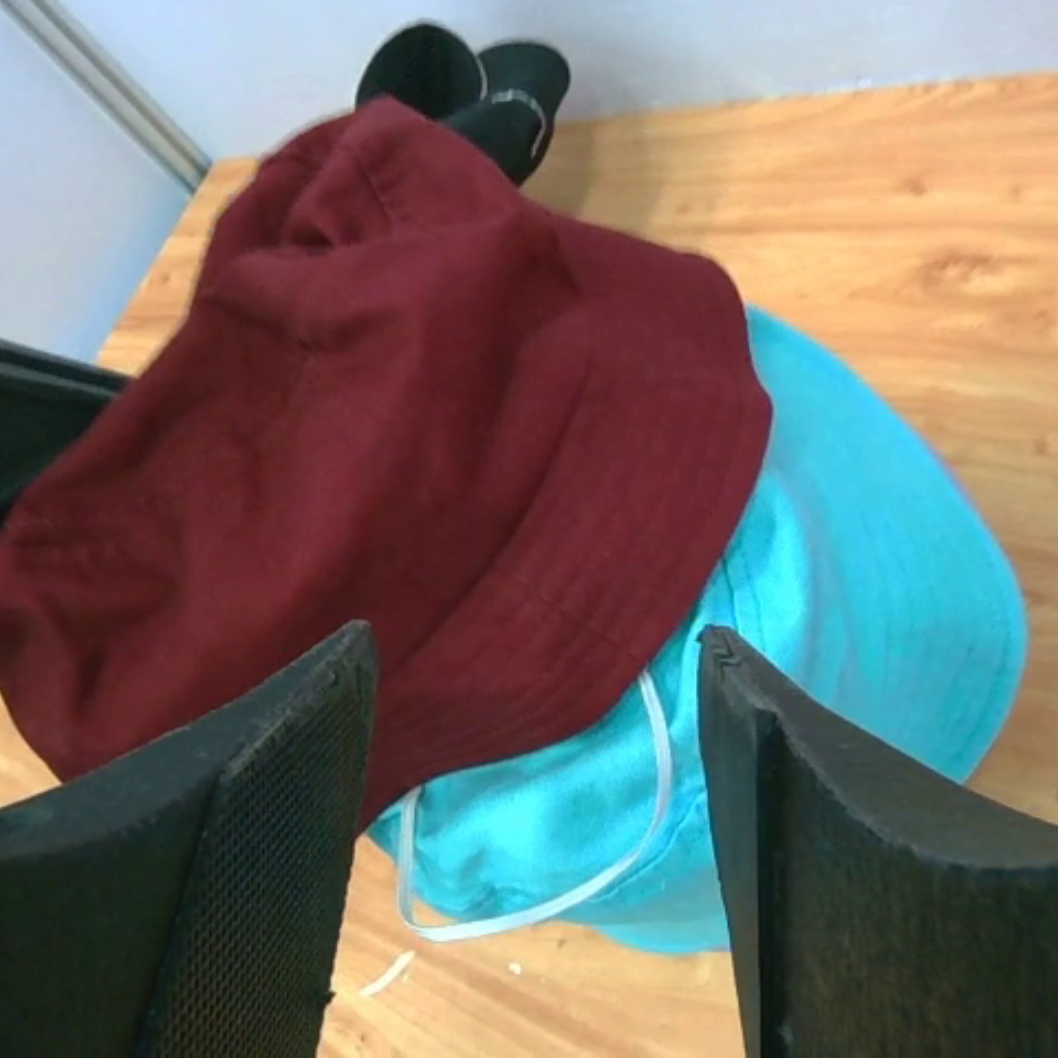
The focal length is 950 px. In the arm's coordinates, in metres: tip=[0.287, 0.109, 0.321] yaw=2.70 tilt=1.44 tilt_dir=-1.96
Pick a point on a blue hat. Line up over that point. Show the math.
Blue hat: pixel (862, 585)
Spot straight below the gripper: (858, 938)
Gap right in the picture ~ 0.041 m
Gap up in the picture ~ 0.064 m
Picture right, in the arm's axes = (cos(yaw), sin(yaw)) = (cos(2.70), sin(2.70)) = (-0.904, 0.427)
Picture up, in the arm's axes = (-sin(yaw), cos(yaw)) = (-0.427, -0.904)
Move = gap right * picture right + gap up * picture up = 0.041 * (-0.904, 0.427) + 0.064 * (-0.427, -0.904) = (-0.064, -0.040) m
Goal = tip + move = (0.287, 0.109) + (-0.064, -0.040) = (0.223, 0.069) m
Length of the move = sqrt((-0.064)**2 + (-0.040)**2) = 0.075 m
Lined up before the move (within 0.02 m)? 0.075 >= 0.02, so no
